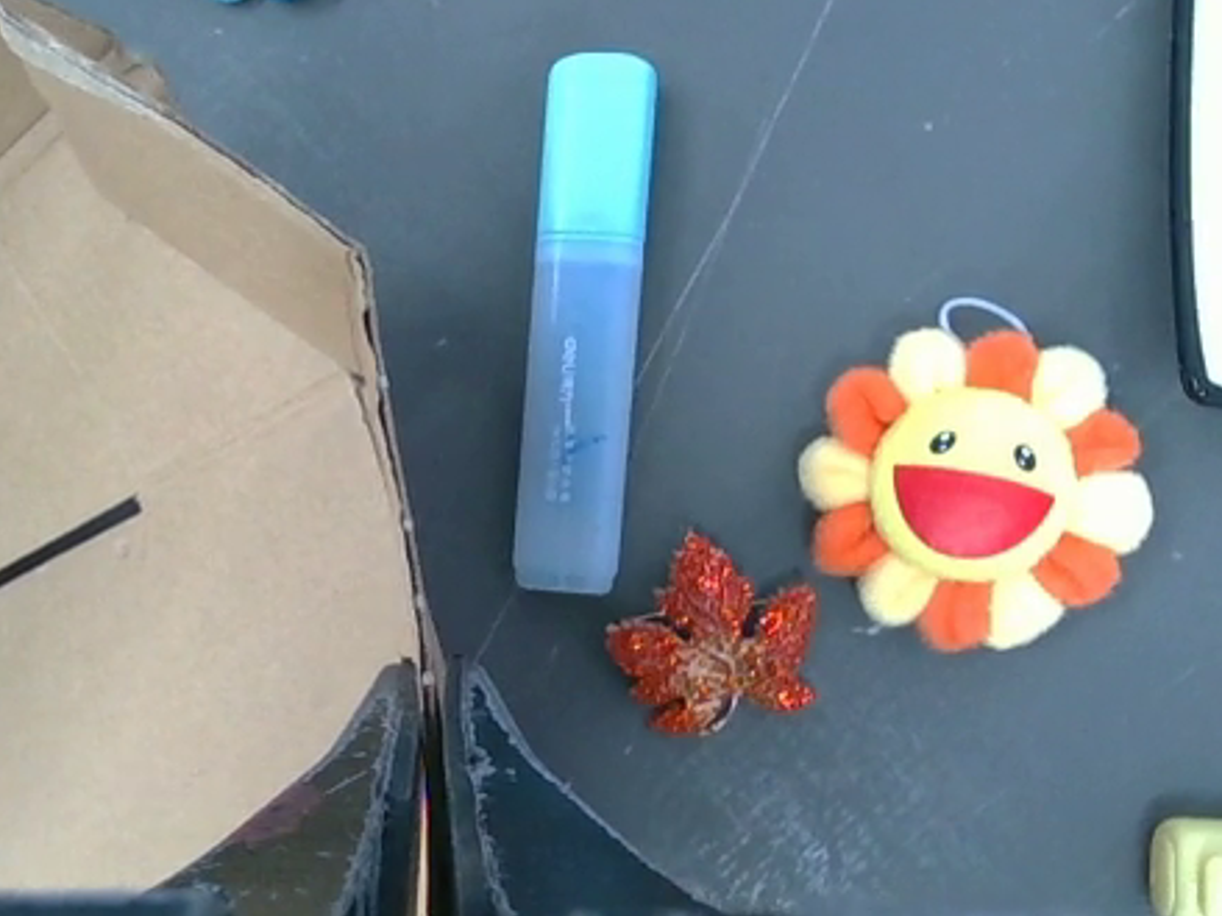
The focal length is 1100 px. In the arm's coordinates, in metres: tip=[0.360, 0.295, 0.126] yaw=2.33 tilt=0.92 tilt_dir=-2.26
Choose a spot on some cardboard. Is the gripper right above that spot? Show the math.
Cardboard: at (34, 366)
Spot straight below the gripper: (512, 644)
Error right in the picture ≈ -0.089 m
Error up in the picture ≈ 0.056 m
Picture right, in the arm's axes = (cos(yaw), sin(yaw)) = (cos(2.33), sin(2.33)) = (-0.688, 0.725)
Picture up, in the arm's axes = (-sin(yaw), cos(yaw)) = (-0.725, -0.688)
Move = error right × picture right + error up × picture up = -0.089 × (-0.688, 0.725) + 0.056 × (-0.725, -0.688) = (0.021, -0.103) m
New position = tip + move = (0.360, 0.295) + (0.021, -0.103) = (0.381, 0.192) m
Length of the move = √(0.021² + (-0.103)²) = 0.105 m
Lined up (within 0.02 m)? 0.105 ≥ 0.02, so no
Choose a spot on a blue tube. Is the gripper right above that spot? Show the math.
Blue tube: at (597, 93)
Spot straight below the gripper: (512, 644)
Error right in the picture ≈ 0.020 m
Error up in the picture ≈ 0.119 m
Picture right, in the arm's axes = (cos(yaw), sin(yaw)) = (cos(2.33), sin(2.33)) = (-0.688, 0.725)
Picture up, in the arm's axes = (-sin(yaw), cos(yaw)) = (-0.725, -0.688)
Move = error right × picture right + error up × picture up = 0.020 × (-0.688, 0.725) + 0.119 × (-0.725, -0.688) = (-0.100, -0.067) m
New position = tip + move = (0.360, 0.295) + (-0.100, -0.067) = (0.260, 0.228) m
Length of the move = √((-0.100)² + (-0.067)²) = 0.120 m
Lined up (within 0.02 m)? 0.120 ≥ 0.02, so no
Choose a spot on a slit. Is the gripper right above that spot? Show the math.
Slit: at (126, 510)
Spot straight below the gripper: (512, 644)
Error right in the picture ≈ -0.071 m
Error up in the picture ≈ 0.028 m
Picture right, in the arm's axes = (cos(yaw), sin(yaw)) = (cos(2.33), sin(2.33)) = (-0.688, 0.725)
Picture up, in the arm's axes = (-sin(yaw), cos(yaw)) = (-0.725, -0.688)
Move = error right × picture right + error up × picture up = -0.071 × (-0.688, 0.725) + 0.028 × (-0.725, -0.688) = (0.029, -0.071) m
New position = tip + move = (0.360, 0.295) + (0.029, -0.071) = (0.389, 0.224) m
Length of the move = √(0.029² + (-0.071)²) = 0.077 m
Lined up (within 0.02 m)? 0.077 ≥ 0.02, so no
